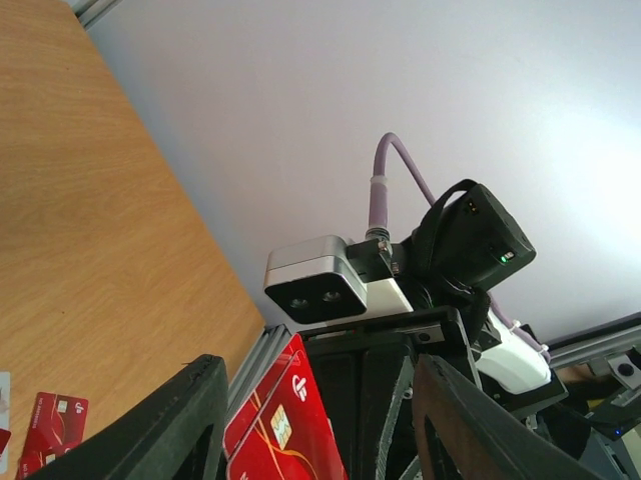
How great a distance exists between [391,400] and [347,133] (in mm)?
597

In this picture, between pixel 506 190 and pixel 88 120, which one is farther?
pixel 506 190

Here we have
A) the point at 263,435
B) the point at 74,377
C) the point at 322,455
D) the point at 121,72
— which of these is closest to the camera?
the point at 263,435

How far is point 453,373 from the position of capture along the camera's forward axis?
0.08 m

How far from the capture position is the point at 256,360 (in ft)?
2.39

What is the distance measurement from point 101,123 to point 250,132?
0.826 ft

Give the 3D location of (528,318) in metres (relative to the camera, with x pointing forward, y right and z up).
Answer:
(0.764, 0.414, -0.160)

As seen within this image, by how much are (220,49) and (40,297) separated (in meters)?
0.52

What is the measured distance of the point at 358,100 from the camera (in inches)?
27.36

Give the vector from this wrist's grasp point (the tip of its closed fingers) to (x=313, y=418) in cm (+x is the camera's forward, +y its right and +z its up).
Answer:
(3.9, -0.2, -2.9)

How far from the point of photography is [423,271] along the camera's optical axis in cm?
27.0

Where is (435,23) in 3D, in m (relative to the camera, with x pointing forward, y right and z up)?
(0.636, 0.193, 0.350)

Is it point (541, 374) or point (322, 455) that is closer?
point (322, 455)

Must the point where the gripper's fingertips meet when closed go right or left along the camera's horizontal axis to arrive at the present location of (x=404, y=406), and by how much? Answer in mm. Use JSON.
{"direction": "right", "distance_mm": 44}

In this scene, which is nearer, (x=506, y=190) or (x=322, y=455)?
(x=322, y=455)

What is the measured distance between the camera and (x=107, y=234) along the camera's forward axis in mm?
545

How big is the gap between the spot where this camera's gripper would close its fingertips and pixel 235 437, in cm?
2.7

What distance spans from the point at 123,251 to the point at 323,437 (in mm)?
506

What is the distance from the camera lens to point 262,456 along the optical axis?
106 millimetres

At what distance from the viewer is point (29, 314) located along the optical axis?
404 millimetres

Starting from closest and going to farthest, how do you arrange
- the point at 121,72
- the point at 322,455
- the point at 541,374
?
the point at 322,455
the point at 541,374
the point at 121,72

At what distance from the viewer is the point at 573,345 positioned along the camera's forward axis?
0.74m

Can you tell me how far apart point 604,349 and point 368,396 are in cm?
74.8

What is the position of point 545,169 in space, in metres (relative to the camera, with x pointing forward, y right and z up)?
(0.674, 0.395, 0.117)

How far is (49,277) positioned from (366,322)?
0.40 meters

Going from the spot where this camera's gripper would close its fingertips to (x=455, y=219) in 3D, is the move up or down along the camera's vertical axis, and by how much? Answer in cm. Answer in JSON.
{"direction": "up", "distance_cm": 4.6}

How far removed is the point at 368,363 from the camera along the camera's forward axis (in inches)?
7.85
